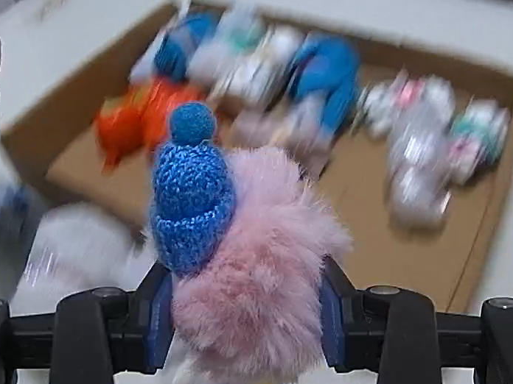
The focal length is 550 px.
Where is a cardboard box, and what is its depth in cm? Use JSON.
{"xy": [49, 143], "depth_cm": 39.5}
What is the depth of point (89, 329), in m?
0.08
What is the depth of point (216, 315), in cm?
11.7
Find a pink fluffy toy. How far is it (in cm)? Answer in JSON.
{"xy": [242, 233], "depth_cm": 12.3}
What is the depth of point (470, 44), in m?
0.47
